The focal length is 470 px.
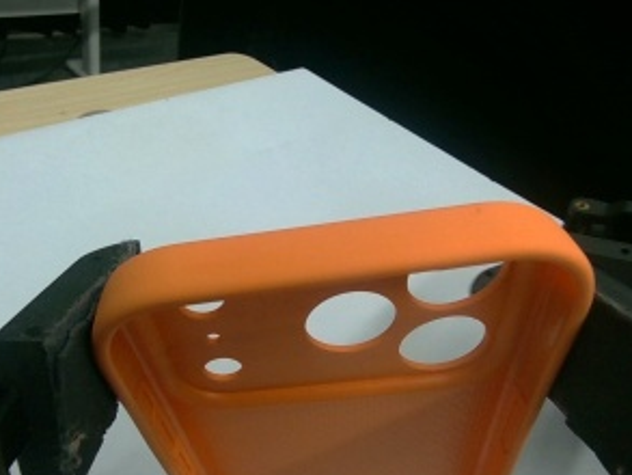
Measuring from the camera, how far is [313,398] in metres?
0.090

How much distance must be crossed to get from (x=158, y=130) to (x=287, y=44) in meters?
1.013

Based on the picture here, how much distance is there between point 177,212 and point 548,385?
0.862 ft

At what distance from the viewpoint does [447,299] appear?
1.047 ft

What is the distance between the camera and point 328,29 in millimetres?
1130

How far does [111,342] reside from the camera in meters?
0.068

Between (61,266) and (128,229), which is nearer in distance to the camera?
(61,266)

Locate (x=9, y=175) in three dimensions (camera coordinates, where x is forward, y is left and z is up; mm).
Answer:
(287, 197, 40)

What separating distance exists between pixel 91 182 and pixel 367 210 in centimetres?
20.2

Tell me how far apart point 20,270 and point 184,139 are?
0.172m

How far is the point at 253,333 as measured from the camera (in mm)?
80

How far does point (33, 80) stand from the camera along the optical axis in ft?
5.088

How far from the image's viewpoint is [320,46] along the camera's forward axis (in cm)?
116.6

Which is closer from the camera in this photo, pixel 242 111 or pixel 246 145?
pixel 246 145

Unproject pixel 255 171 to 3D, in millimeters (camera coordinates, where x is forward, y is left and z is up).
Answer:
(365, 48, 52)

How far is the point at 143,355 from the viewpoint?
0.078m

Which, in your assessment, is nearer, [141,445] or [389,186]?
[141,445]
